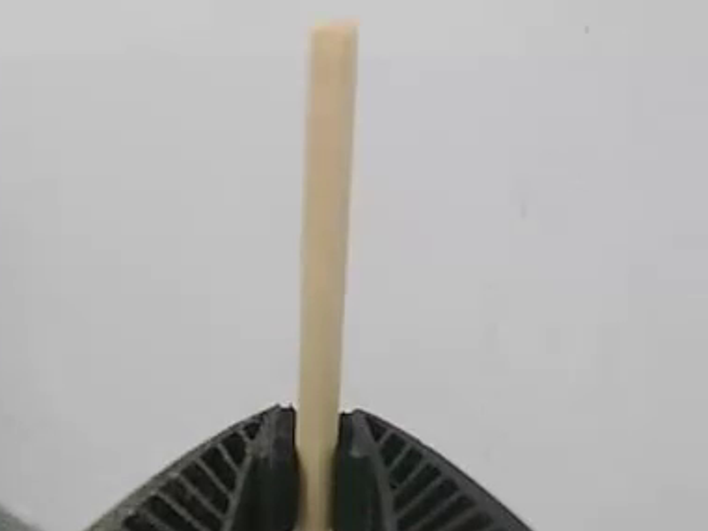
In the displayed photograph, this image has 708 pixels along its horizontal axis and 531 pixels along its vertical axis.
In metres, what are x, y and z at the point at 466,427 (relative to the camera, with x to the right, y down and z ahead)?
(0.049, 0.070, 0.360)

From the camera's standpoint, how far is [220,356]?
0.41 m

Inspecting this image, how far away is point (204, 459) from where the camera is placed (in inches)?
4.41

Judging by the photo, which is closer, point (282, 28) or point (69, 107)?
point (282, 28)

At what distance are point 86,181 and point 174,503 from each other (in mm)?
356

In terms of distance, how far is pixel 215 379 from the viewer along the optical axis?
0.42m

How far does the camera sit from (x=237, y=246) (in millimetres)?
396

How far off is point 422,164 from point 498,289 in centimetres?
6.0

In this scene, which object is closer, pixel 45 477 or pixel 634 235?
pixel 634 235

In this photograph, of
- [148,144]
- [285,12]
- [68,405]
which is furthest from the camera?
[68,405]

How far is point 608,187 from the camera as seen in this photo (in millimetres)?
310

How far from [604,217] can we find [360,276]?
0.358 feet

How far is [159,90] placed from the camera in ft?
1.30

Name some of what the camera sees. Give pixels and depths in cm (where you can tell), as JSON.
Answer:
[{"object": "pale wall", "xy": [658, 192], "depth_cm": 30.2}, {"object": "single chopstick", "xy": [325, 218]}]

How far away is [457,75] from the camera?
32.8 centimetres

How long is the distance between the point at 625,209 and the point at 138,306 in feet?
0.81

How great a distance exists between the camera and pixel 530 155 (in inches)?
12.66

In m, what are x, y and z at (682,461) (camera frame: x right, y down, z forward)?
(0.126, 0.075, 0.319)
